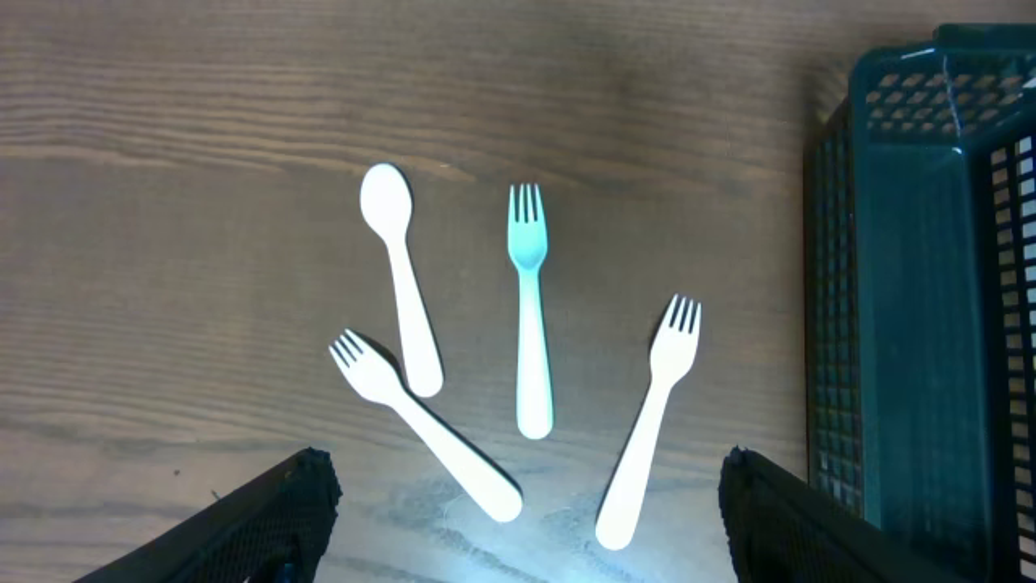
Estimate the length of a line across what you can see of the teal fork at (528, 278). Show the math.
Physical size ≈ 16.5 cm
Endpoints: (525, 183), (534, 439)
Size in the image = √((534 − 525)² + (439 − 183)²) = 256 px
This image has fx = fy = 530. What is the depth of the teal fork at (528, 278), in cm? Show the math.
Distance = focal length × physical size ÷ size in the image = 530 × 16.5 ÷ 256 = 34.2 cm
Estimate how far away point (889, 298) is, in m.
0.32
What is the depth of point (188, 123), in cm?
37.6
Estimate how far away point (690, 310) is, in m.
0.33
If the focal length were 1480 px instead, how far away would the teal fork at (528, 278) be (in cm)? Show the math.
Distance = focal length × physical size ÷ size in the image = 1480 × 16.5 ÷ 256 = 95.4 cm
